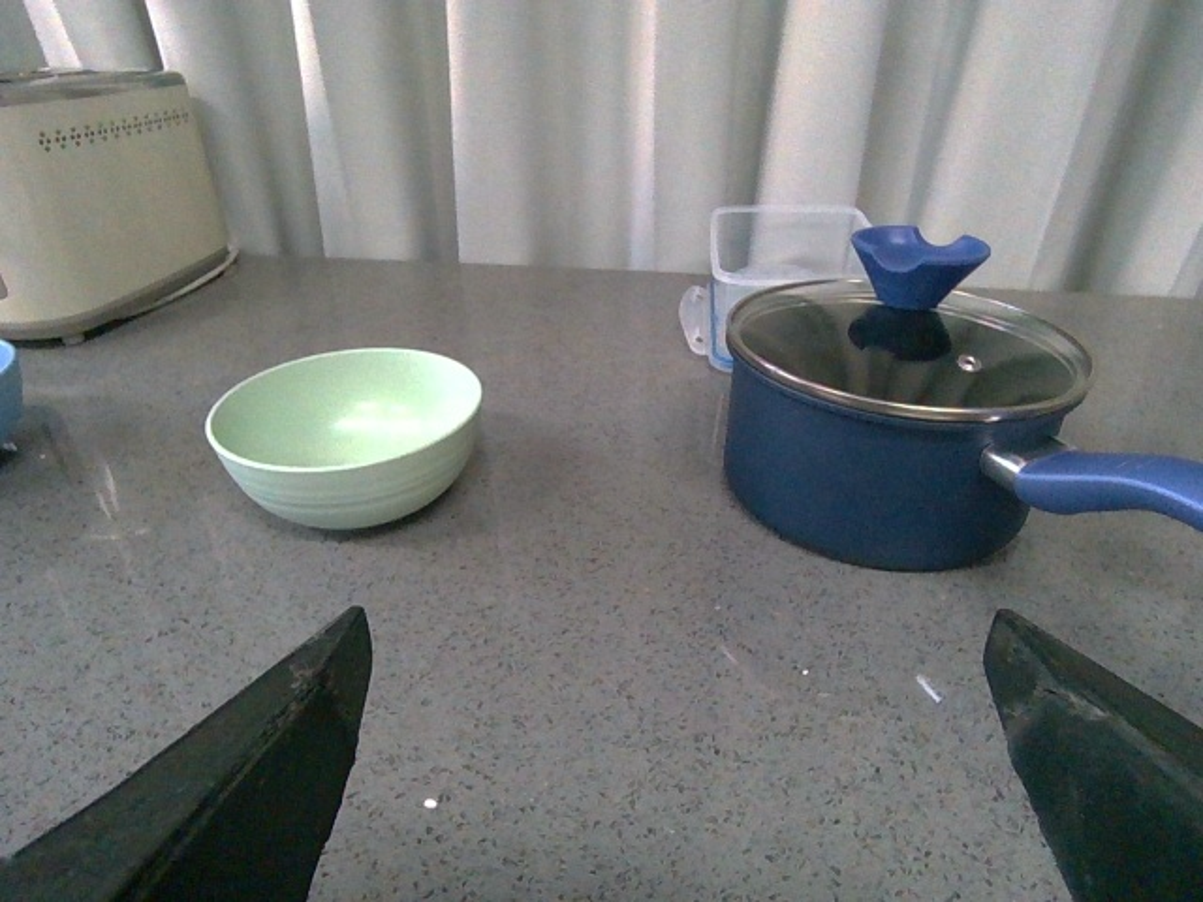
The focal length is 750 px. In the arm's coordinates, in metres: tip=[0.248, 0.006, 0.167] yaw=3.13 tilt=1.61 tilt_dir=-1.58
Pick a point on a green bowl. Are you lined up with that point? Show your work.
Green bowl: pixel (344, 440)
Spot straight below the gripper: below the image
Offset right in the image ~ -0.164 m
Offset up in the image ~ 0.315 m
Image right, in the arm's axes = (cos(yaw), sin(yaw)) = (cos(3.13), sin(3.13)) = (-1.000, 0.012)
Image up, in the arm's axes = (-sin(yaw), cos(yaw)) = (-0.012, -1.000)
Move = offset right * image right + offset up * image up = -0.164 * (-1.000, 0.012) + 0.315 * (-0.012, -1.000) = (0.160, -0.317) m
New position = tip + move = (0.248, 0.006) + (0.160, -0.317) = (0.408, -0.311) m
Distance to move = sqrt(0.160**2 + (-0.317)**2) = 0.355 m
Lined up (within 0.02 m)? 0.355 >= 0.02, so no
